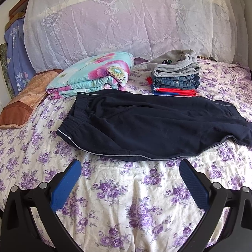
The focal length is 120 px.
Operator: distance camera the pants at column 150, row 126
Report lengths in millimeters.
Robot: 317 mm
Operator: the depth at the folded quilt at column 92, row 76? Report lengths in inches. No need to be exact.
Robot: 19 in
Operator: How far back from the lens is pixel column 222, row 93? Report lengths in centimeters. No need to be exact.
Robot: 47 cm
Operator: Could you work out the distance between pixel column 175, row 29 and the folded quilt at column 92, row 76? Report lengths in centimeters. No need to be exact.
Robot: 63 cm
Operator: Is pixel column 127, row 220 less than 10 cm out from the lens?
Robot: no
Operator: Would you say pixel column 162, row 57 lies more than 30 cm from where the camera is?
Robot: yes
